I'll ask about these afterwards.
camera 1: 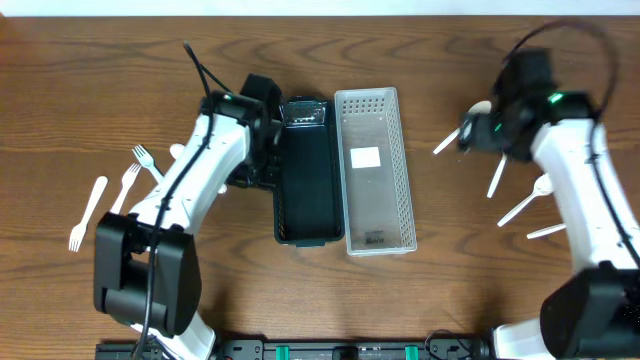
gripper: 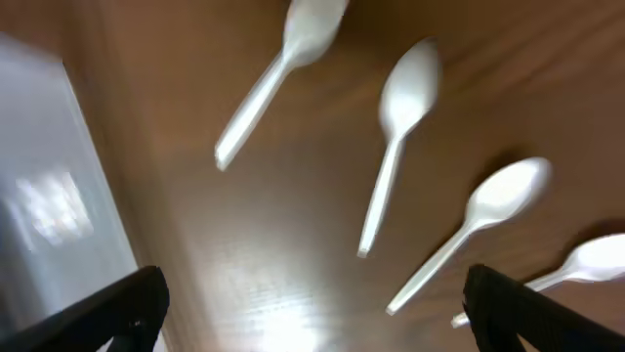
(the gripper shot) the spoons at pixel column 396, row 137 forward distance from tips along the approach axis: 176 millimetres
